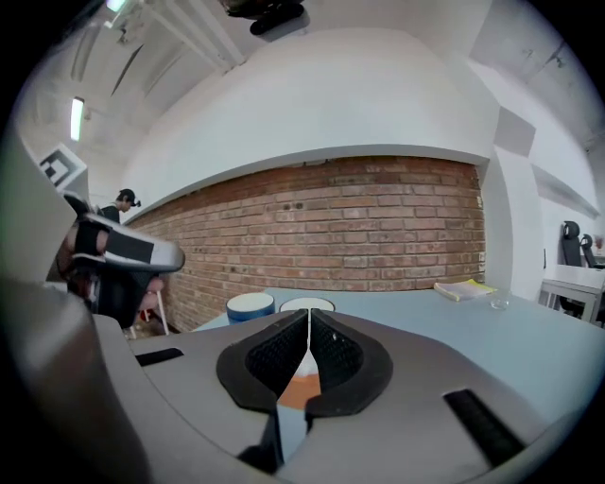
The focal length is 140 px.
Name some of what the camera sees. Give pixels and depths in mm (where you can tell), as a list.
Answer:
- yellow-edged booklet (461, 290)
- brick wall (378, 226): 630 mm
- small clear glass (500, 302)
- blue cup (250, 304): 201 mm
- white cup (306, 304): 205 mm

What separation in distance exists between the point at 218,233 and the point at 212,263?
0.221m

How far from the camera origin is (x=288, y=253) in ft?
2.425

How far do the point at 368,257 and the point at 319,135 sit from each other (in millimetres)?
607

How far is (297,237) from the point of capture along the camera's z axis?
72.7 cm

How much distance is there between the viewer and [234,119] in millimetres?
697

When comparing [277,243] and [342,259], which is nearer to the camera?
[342,259]

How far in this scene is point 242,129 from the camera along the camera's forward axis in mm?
675

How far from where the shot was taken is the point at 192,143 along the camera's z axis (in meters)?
0.806

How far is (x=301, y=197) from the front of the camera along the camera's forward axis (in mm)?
724

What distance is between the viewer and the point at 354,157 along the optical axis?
654 millimetres

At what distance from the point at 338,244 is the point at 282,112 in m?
0.766

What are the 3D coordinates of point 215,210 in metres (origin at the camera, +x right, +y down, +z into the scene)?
(-0.645, -0.214, 0.879)

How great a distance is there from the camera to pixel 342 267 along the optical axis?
0.670 metres

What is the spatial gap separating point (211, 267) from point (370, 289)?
100.9 cm

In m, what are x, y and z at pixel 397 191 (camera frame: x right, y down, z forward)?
(0.430, -0.240, 0.605)

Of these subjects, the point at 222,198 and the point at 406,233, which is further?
the point at 222,198
